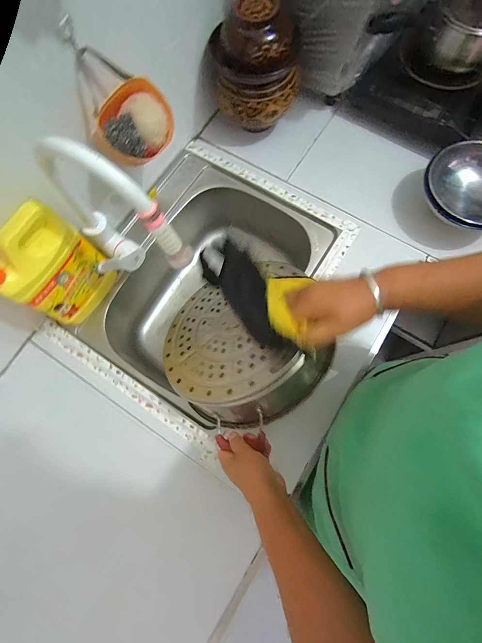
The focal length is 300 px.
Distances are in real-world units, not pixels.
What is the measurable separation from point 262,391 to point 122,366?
12.46 inches

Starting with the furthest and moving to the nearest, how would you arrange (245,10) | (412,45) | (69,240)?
(412,45)
(245,10)
(69,240)

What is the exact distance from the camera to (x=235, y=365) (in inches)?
18.29

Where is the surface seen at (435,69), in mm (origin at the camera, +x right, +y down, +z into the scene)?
(436, -565, 678)

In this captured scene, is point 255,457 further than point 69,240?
No

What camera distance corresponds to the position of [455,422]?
7.07 inches

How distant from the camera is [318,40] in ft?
2.072

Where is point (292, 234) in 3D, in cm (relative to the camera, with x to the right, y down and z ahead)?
(11.9, -19.9, 69.7)

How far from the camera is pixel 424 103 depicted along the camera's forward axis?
2.272ft

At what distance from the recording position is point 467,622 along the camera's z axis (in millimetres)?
142

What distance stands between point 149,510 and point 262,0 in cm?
94.7

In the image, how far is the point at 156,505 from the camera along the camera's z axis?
0.567 m

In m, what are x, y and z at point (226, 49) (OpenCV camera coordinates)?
(-0.028, -0.525, 0.584)

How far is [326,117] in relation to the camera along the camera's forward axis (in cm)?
76.4

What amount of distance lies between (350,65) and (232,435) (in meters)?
0.802

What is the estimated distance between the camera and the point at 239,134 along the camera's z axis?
76.5 centimetres

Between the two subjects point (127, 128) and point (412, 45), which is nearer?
point (127, 128)

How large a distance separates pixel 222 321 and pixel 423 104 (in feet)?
2.250

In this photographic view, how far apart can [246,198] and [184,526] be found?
69.8 centimetres

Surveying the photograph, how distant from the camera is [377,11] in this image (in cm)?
56.1

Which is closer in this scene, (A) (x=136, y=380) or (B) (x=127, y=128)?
(B) (x=127, y=128)

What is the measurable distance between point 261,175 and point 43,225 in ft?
1.562

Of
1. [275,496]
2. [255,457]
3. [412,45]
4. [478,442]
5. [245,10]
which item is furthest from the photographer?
[412,45]
